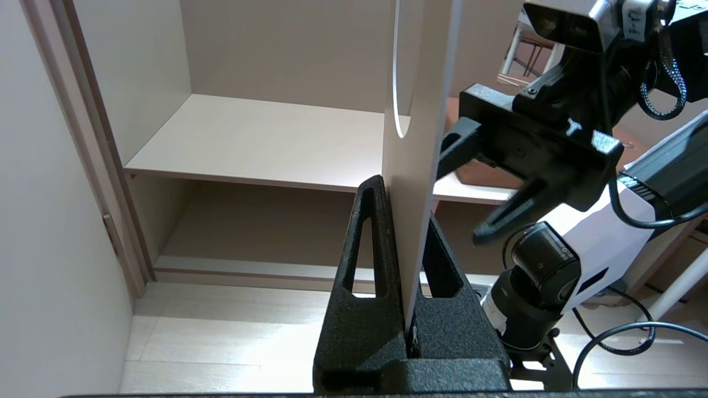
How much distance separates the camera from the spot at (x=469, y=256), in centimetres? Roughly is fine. The depth is 118 cm.
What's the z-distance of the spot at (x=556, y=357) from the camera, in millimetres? Depth: 464 mm.
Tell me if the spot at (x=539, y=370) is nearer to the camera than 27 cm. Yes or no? no
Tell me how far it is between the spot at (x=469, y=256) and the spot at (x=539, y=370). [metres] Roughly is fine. roughly 0.73 m
